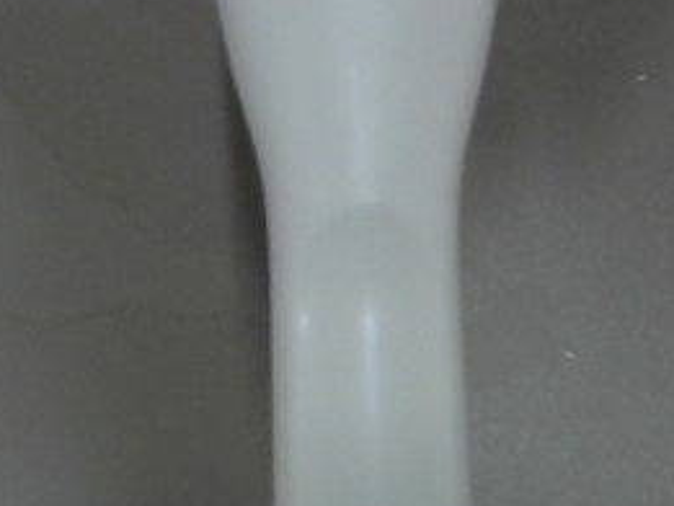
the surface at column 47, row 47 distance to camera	0.224 m
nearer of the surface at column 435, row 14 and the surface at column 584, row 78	The surface at column 435, row 14
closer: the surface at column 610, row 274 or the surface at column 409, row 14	The surface at column 409, row 14
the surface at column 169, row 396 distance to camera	0.245 m
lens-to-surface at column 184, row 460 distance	0.249 m
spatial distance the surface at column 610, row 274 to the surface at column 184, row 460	0.094 m
